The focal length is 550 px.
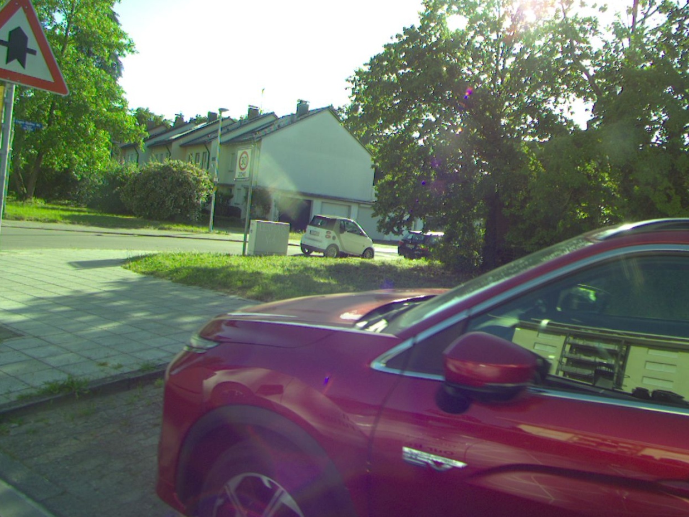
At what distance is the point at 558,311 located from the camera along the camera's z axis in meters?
1.66

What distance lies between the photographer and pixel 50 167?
1305 inches

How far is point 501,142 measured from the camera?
49.3 feet

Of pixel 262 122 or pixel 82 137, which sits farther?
pixel 262 122

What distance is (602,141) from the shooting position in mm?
9274

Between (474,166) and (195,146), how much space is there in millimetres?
40483

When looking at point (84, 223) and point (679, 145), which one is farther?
point (84, 223)

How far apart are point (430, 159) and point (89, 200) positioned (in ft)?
93.5

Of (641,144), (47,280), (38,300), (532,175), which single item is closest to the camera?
(38,300)

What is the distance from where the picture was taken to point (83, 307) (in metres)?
6.89

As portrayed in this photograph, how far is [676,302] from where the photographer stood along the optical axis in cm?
162

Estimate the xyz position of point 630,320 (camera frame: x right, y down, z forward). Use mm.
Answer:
(829, 173, 1524)

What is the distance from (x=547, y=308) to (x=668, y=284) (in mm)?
348

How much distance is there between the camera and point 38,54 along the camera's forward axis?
4733mm

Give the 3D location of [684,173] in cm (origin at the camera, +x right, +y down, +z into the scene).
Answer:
(596, -143, 910)

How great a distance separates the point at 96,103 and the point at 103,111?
5.31 ft

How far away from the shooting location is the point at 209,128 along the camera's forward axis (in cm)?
5374

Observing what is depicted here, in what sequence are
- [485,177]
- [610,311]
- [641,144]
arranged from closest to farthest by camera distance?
[610,311], [641,144], [485,177]

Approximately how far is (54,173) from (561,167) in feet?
115

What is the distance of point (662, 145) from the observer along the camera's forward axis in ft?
34.7

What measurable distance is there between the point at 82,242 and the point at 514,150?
41.0ft

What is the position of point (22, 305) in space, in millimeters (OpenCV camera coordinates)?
(-3718, 513, 6784)
